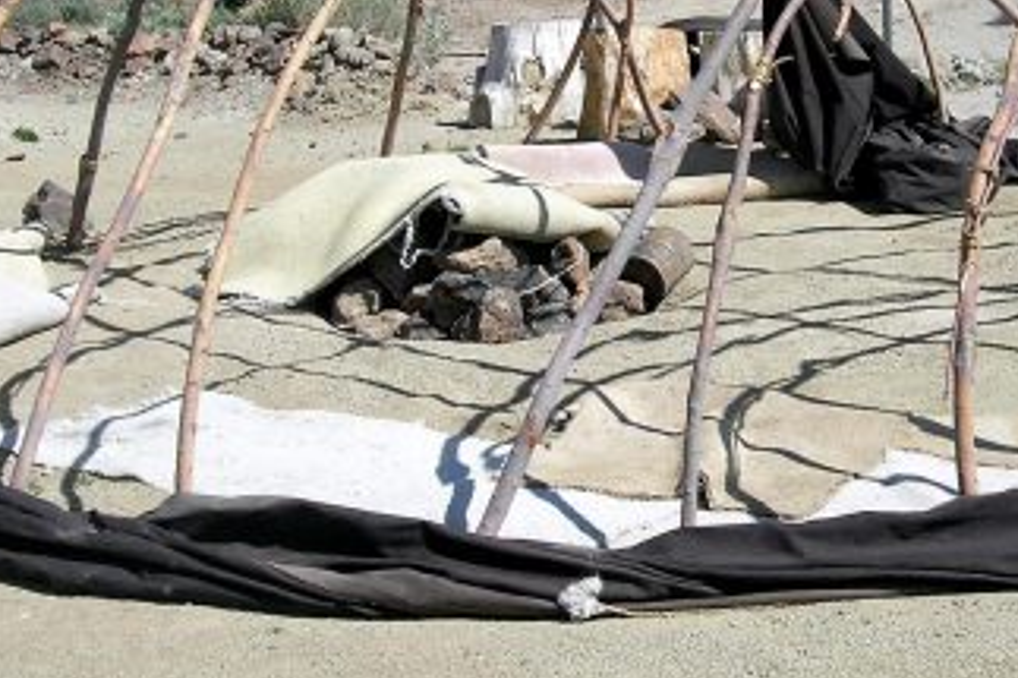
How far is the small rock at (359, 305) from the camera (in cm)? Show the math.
Opposite edges: (328, 303), (383, 303)
True size ≈ 20.7 cm
Apparent size = 383 − 328 = 55 px
Focal length ≈ 2360 px
Depth = focal length × true size / apparent size = 2360 × 20.7 / 55 = 888.2 cm
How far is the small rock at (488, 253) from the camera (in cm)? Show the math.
Opposite edges: (439, 265), (527, 258)
True size ≈ 33.0 cm
Apparent size = √((527 − 439)² + (265 − 258)²) = 88 px
Depth = focal length × true size / apparent size = 2360 × 33.0 / 88 = 885.0 cm
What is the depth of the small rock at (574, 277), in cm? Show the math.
Opposite edges: (558, 241), (587, 294)
True size ≈ 22.8 cm
Apparent size = √((587 − 558)² + (294 − 241)²) = 60 px
Depth = focal length × true size / apparent size = 2360 × 22.8 / 60 = 896.8 cm
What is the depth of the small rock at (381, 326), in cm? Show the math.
Opposite edges: (350, 332), (408, 320)
True size ≈ 21.7 cm
Apparent size = √((408 − 350)² + (332 − 320)²) = 59 px
Depth = focal length × true size / apparent size = 2360 × 21.7 / 59 = 868.0 cm
